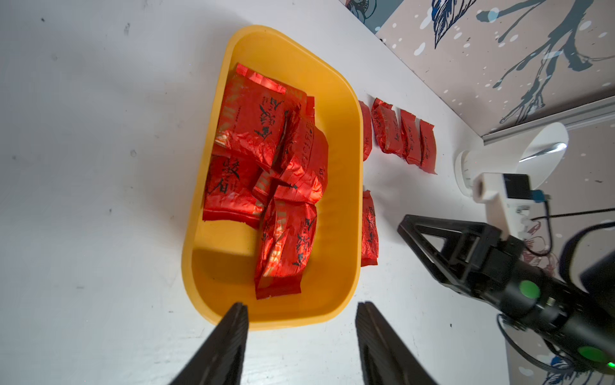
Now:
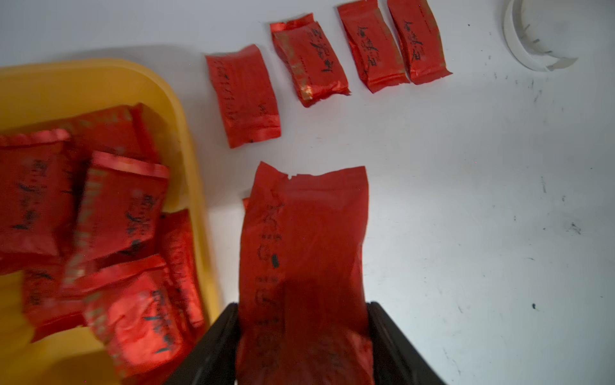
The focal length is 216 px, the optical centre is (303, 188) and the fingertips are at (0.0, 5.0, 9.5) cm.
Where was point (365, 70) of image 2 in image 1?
[407, 149]
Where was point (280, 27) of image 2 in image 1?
[380, 103]
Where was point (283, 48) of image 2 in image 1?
[382, 115]
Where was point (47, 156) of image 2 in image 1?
[278, 99]
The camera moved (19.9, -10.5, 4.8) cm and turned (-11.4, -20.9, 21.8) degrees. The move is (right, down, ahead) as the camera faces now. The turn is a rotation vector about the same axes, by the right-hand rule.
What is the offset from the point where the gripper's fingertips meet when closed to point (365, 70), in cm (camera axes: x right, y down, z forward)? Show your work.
In image 1: (407, 149)
Lens distortion: small
Corrected for the turn = (407, 149) rotated by (11.4, 20.9, -21.8) degrees = (502, 12)
Parallax in x = 502 - 365 = 137 px
Pixels from centre = 502 - 303 = 199 px
Depth = (focal length * move right - pixels from centre * move ahead) / parallax = (216 * 19.9 - 199 * 4.8) / 137 = (4298.4 - 955.2) / 137 = 3343.2 / 137 = 24.4 cm
Right of the camera: about 7.0 cm
Down from the camera: about -12.4 cm
Offset = (right, down, depth) - fingertips = (7.0, -12.4, 24.4) - (0.0, 5.0, 9.5) = (7.0, -17.4, 14.9) cm
Would closing now pinch that exact spot? no
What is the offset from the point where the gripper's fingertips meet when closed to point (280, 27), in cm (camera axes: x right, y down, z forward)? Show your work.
In image 1: (380, 103)
Lens distortion: small
Corrected for the turn = (380, 103) rotated by (11.4, 20.9, -21.8) degrees = (439, -28)
Parallax in x = 439 - 280 = 159 px
Pixels from centre = 439 - 303 = 136 px
Depth = (focal length * move right - pixels from centre * move ahead) / parallax = (216 * 19.9 - 136 * 4.8) / 159 = (4298.4 - 652.8) / 159 = 3645.6 / 159 = 22.9 cm
Right of the camera: about -2.5 cm
Down from the camera: about -15.9 cm
Offset = (right, down, depth) - fingertips = (-2.5, -15.9, 22.9) - (0.0, 5.0, 9.5) = (-2.5, -20.9, 13.4) cm
Would closing now pinch that exact spot? no
